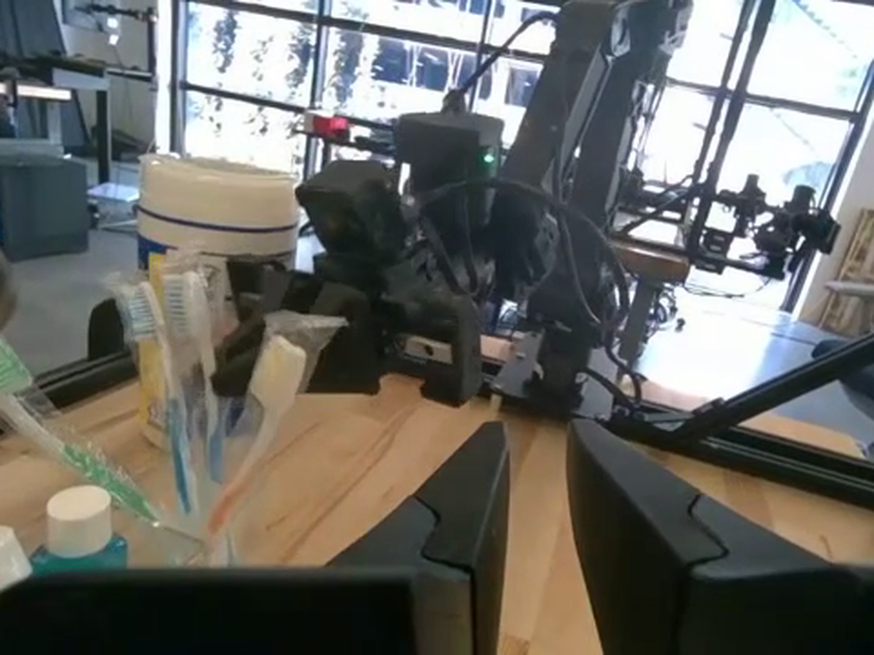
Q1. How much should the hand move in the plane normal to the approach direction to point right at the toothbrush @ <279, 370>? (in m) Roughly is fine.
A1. 0.09 metres to the left, 0.04 metres down

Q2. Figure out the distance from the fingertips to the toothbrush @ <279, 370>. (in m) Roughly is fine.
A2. 0.15 metres

